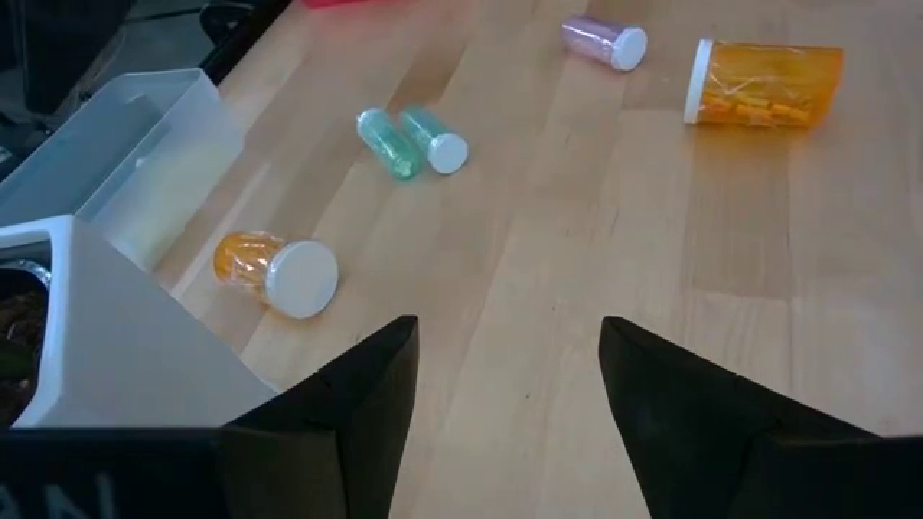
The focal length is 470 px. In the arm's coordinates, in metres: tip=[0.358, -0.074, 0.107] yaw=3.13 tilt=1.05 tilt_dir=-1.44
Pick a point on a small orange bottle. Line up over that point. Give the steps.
Small orange bottle: pixel (760, 85)
Going straight down, the gripper lands at: (554, 478)
Error right in the picture ≈ 0.137 m
Error up in the picture ≈ 0.181 m
Picture right, in the arm's axes = (cos(yaw), sin(yaw)) = (cos(3.13), sin(3.13)) = (-1.000, 0.012)
Picture up, in the arm's axes = (-sin(yaw), cos(yaw)) = (-0.012, -1.000)
Move = error right × picture right + error up × picture up = 0.137 × (-1.000, 0.012) + 0.181 × (-0.012, -1.000) = (-0.139, -0.179) m
Goal = tip + move = (0.358, -0.074) + (-0.139, -0.179) = (0.219, -0.253) m
Length of the move = √((-0.139)² + (-0.179)²) = 0.227 m
Lined up before the move (within 0.02 m)? 0.227 ≥ 0.02, so no
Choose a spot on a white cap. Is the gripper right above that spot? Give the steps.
White cap: pixel (303, 274)
Going straight down, the gripper lands at: (554, 478)
Error right in the picture ≈ -0.129 m
Error up in the picture ≈ 0.112 m
Picture right, in the arm's axes = (cos(yaw), sin(yaw)) = (cos(3.13), sin(3.13)) = (-1.000, 0.012)
Picture up, in the arm's axes = (-sin(yaw), cos(yaw)) = (-0.012, -1.000)
Move = error right × picture right + error up × picture up = -0.129 × (-1.000, 0.012) + 0.112 × (-0.012, -1.000) = (0.128, -0.114) m
Goal = tip + move = (0.358, -0.074) + (0.128, -0.114) = (0.486, -0.188) m
Length of the move = √(0.128² + (-0.114)²) = 0.171 m
Lined up (within 0.02 m)? 0.171 ≥ 0.02, so no
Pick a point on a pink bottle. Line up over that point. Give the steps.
Pink bottle: pixel (610, 42)
Going straight down, the gripper lands at: (554, 478)
Error right in the picture ≈ 0.075 m
Error up in the picture ≈ 0.275 m
Picture right, in the arm's axes = (cos(yaw), sin(yaw)) = (cos(3.13), sin(3.13)) = (-1.000, 0.012)
Picture up, in the arm's axes = (-sin(yaw), cos(yaw)) = (-0.012, -1.000)
Move = error right × picture right + error up × picture up = 0.075 × (-1.000, 0.012) + 0.275 × (-0.012, -1.000) = (-0.078, -0.274) m
Goal = tip + move = (0.358, -0.074) + (-0.078, -0.274) = (0.280, -0.348) m
Length of the move = √((-0.078)² + (-0.274)²) = 0.285 m
Lined up before the move (within 0.02 m)? 0.285 ≥ 0.02, so no
